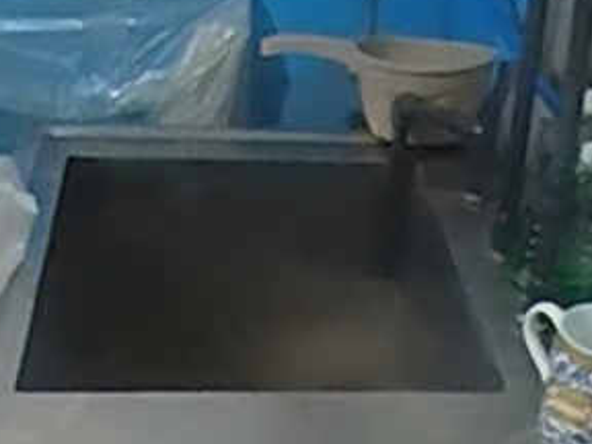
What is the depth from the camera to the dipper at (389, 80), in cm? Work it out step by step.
Edge pixels: (260, 51), (494, 71)
True size across the line of sight: about 29.4 cm
Size in pixels = sqrt((494 - 260)^2 + (71 - 51)^2) = 235 px
Focal length: about 1170 px
Distance = focal length * true size / size in pixels = 1170 * 29.4 / 235 = 146.4 cm
